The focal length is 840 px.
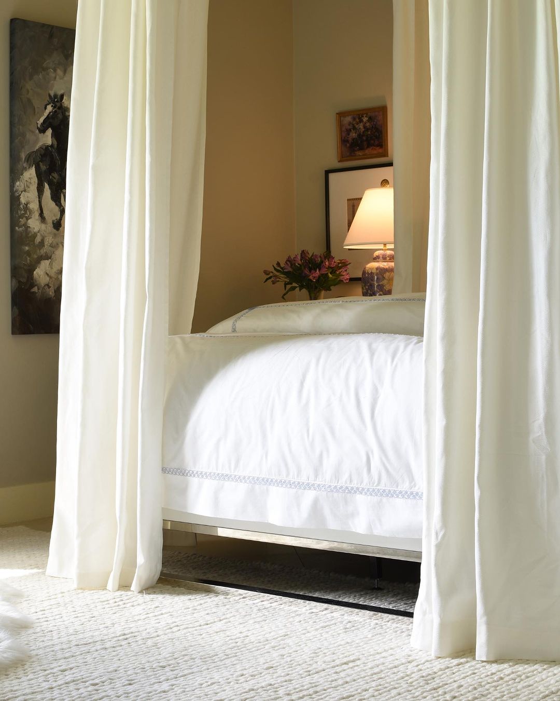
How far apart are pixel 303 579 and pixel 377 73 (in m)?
3.08

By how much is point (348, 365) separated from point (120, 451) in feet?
2.43

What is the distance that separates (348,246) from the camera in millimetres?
4250

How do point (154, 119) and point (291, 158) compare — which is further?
point (291, 158)

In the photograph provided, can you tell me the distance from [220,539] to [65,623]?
3.59 feet

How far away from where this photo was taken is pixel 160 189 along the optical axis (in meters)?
2.54

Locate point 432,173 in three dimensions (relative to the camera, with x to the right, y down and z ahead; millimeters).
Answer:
(359, -417, 1988)

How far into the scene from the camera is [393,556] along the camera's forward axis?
2.17m

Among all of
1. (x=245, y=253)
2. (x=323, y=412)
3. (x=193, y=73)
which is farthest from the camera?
(x=245, y=253)

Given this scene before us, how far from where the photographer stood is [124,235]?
8.27 feet

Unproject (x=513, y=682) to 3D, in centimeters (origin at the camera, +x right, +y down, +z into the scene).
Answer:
(47, 67, 172)

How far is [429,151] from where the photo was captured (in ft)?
11.8

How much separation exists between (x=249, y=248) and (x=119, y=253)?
217cm

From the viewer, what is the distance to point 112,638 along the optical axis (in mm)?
2045

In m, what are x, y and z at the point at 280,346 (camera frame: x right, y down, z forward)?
(0.00, -0.01, 2.50)

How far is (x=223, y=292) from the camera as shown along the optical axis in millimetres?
4582

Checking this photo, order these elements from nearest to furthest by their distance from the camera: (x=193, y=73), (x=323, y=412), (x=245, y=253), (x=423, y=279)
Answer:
(x=323, y=412)
(x=193, y=73)
(x=423, y=279)
(x=245, y=253)

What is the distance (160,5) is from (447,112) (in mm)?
1088

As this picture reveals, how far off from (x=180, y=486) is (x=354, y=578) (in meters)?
0.62

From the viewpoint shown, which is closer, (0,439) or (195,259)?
(195,259)

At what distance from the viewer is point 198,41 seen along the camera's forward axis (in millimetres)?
2887

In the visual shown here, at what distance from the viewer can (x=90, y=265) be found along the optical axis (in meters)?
2.57
